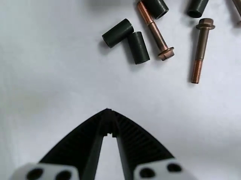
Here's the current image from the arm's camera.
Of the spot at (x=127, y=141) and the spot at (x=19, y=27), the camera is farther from the spot at (x=19, y=27).
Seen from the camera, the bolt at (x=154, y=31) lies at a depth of 7.8 in.
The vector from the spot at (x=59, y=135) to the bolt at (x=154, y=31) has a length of 6.6 in.
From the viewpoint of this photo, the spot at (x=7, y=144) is 8.0 in away.
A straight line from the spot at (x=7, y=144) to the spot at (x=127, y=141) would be 7.1 in long.
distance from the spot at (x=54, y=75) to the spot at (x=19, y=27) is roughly 2.7 in
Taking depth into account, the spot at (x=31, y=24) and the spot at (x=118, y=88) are 5.1 in apart.
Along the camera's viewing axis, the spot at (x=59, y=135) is 8.1 in out.
